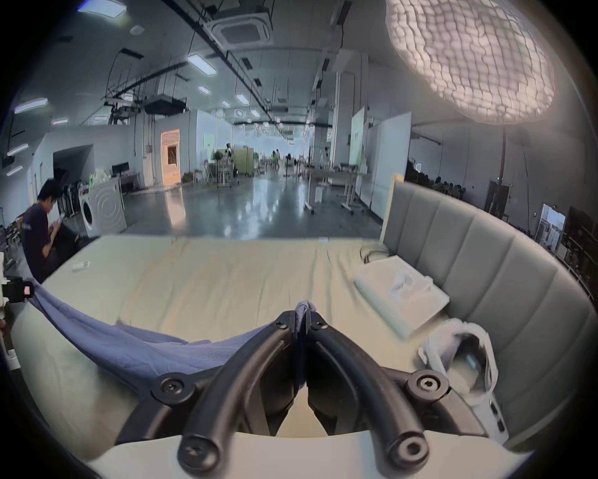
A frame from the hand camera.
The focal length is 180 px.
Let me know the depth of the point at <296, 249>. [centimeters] 81.8
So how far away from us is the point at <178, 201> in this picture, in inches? 141.5
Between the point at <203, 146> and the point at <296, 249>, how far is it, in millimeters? 7080
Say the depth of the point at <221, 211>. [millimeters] 3004
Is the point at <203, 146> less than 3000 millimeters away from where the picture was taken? no
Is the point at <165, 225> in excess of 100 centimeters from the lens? yes
